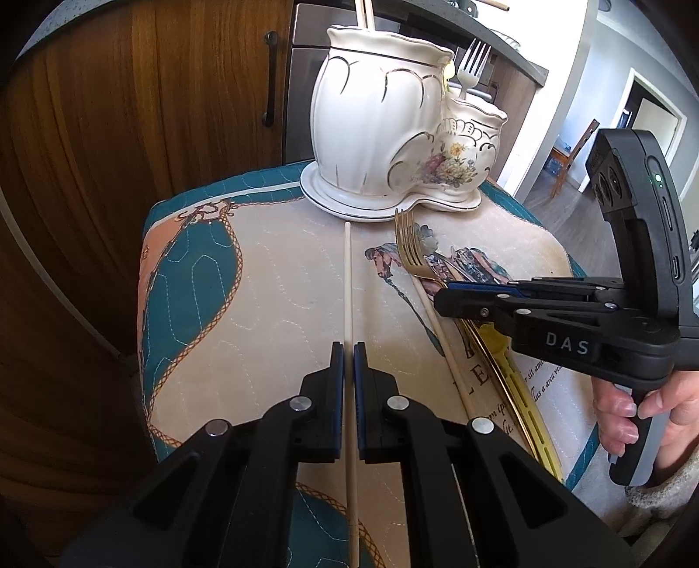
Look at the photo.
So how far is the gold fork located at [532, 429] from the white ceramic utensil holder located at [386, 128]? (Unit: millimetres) Roughly 208 mm.
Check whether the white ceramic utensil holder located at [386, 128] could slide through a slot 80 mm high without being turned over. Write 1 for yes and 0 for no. 0
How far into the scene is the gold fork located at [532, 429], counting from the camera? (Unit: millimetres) Estimated at 122 mm.
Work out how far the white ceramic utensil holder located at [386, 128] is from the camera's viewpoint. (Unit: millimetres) Estimated at 139 mm.
